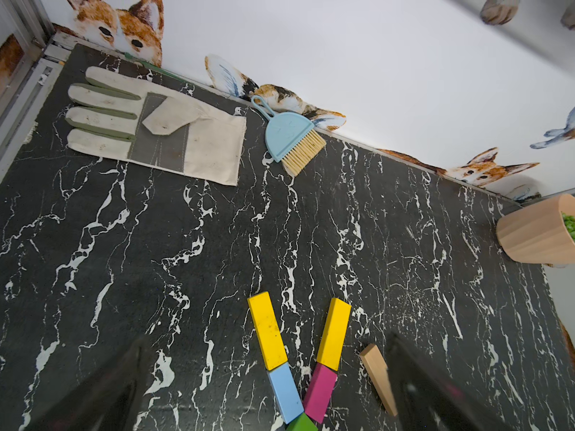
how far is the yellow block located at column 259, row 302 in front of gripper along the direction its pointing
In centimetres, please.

Approx. 18.4 centimetres

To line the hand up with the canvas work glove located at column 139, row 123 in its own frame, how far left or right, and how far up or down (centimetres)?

19.6 centimetres left / 3.3 centimetres up

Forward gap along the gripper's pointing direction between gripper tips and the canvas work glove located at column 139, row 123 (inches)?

Approx. 12.5 inches

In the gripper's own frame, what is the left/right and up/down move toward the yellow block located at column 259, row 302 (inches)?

0.6 inches left / 6.8 inches down

